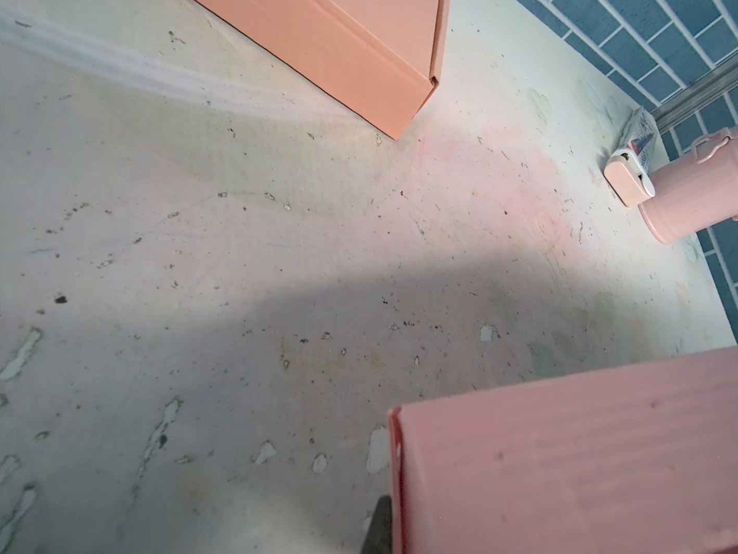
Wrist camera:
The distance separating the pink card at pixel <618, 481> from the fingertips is 2 inches.
